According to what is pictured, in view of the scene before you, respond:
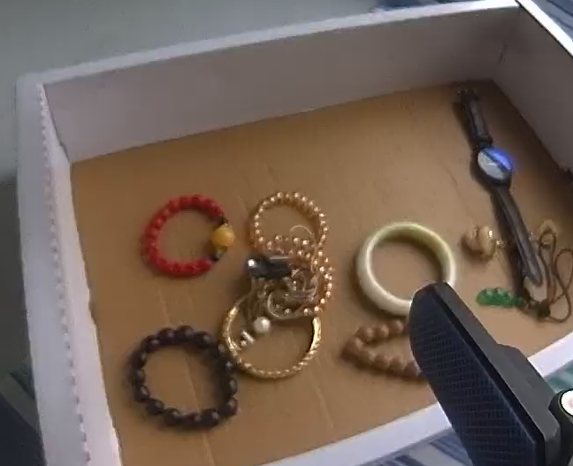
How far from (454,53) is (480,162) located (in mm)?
106

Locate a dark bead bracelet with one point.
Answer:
[183,377]

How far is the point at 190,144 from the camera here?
1.404 ft

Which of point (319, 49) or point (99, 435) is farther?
point (319, 49)

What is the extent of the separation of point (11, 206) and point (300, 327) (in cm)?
23.3

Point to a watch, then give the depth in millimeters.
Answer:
(492, 173), 443 millimeters

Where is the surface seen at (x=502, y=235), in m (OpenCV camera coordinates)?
(0.173, 0.008, 0.414)

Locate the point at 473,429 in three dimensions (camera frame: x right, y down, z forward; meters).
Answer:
(0.035, 0.036, 0.092)

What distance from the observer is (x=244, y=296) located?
1.188 feet

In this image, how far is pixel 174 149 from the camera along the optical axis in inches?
16.61

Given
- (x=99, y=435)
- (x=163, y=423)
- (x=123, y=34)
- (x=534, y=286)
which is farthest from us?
(x=123, y=34)

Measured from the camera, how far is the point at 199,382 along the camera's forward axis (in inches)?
12.87

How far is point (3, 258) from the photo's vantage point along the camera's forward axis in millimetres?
355

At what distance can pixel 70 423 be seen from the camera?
0.213 meters

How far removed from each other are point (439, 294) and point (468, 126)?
40.8 cm

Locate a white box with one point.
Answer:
(271, 58)

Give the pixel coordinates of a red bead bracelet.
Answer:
(178, 240)

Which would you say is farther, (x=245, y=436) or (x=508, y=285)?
(x=508, y=285)

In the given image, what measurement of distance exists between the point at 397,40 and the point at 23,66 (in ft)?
1.157

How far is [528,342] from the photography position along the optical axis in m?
0.364

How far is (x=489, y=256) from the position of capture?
0.401m

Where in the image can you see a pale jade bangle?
(404,266)
